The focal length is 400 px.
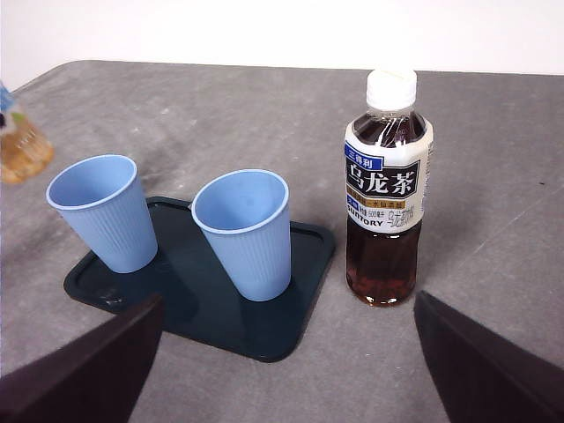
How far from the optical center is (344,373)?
32.8 cm

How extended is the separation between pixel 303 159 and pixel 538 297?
320mm

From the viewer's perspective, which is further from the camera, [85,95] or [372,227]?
[85,95]

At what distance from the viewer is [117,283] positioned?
426 millimetres

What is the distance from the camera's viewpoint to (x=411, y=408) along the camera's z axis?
0.30 m

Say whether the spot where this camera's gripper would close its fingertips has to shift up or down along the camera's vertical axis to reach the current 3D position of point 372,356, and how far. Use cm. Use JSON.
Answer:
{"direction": "down", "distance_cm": 9.3}

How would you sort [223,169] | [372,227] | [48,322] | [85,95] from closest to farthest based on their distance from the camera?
[372,227], [48,322], [223,169], [85,95]

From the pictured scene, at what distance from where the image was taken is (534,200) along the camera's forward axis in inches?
17.26

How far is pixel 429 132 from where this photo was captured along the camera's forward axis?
0.26 metres

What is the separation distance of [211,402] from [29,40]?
1.00 meters

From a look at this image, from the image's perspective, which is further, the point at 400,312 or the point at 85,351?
the point at 400,312

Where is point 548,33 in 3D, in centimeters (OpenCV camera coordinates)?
(38.9, -26.6, 59.5)

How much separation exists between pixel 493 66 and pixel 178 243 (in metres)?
0.57

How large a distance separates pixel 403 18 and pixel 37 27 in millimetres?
813

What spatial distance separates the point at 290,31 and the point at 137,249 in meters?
0.51

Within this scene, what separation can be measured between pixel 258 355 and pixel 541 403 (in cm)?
29.6

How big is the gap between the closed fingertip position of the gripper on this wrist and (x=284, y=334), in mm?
244

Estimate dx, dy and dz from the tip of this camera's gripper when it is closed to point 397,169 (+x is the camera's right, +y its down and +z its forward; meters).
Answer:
(0.070, -0.057, 0.138)

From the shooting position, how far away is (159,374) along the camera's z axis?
1.139ft

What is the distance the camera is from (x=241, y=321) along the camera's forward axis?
370 mm

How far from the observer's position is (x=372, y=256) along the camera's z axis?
0.33 metres

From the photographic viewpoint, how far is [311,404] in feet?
1.02

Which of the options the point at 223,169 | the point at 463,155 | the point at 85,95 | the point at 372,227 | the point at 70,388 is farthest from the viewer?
the point at 85,95

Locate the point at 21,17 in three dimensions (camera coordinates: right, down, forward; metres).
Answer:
(-0.612, -0.442, 0.903)

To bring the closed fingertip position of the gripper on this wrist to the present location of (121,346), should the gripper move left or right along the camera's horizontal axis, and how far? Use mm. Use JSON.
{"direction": "left", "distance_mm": 41}

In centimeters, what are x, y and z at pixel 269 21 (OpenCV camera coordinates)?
(-3.6, -34.5, 72.7)

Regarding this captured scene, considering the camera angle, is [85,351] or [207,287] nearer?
[85,351]
